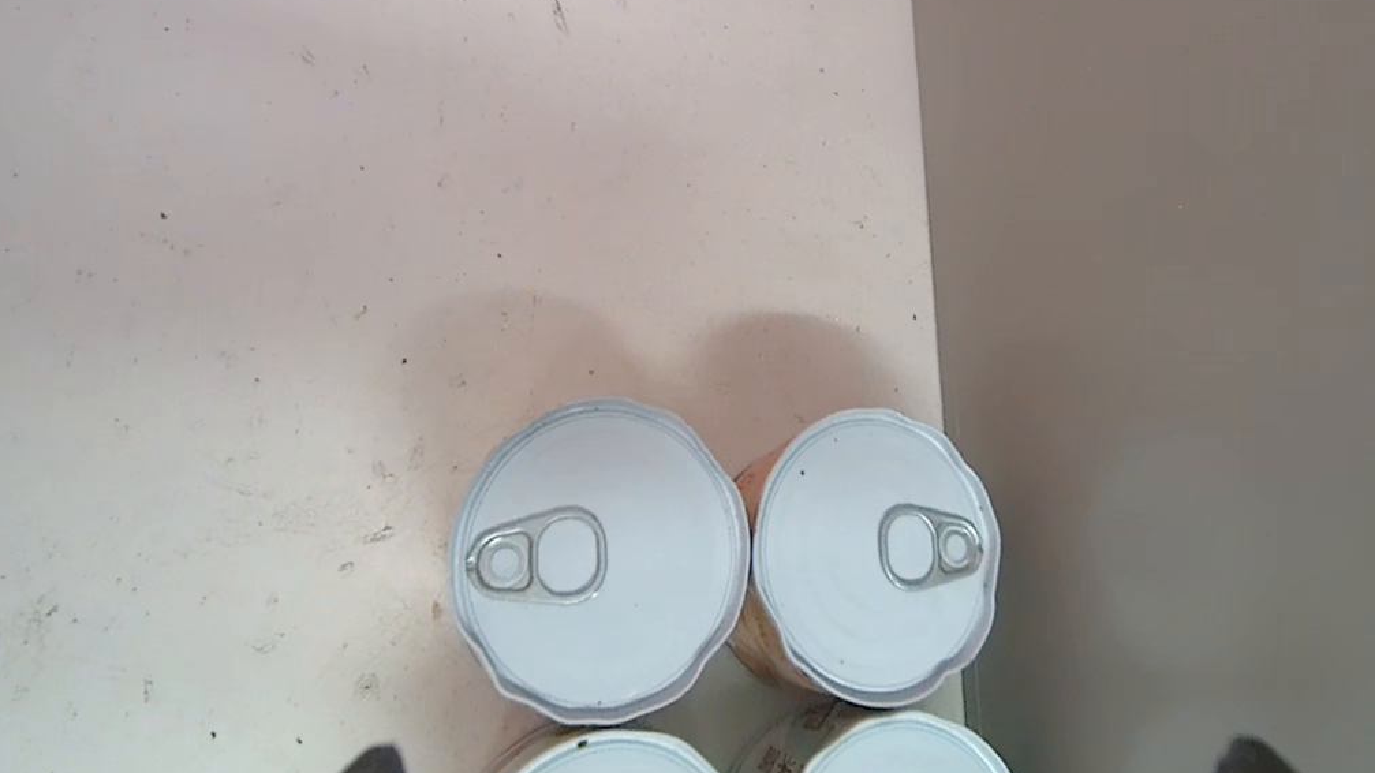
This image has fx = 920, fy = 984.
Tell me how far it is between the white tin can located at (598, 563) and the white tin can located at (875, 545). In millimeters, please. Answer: 76 mm.
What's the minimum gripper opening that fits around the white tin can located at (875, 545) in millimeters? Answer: 72 mm.
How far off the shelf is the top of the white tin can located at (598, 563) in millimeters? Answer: 62 mm.
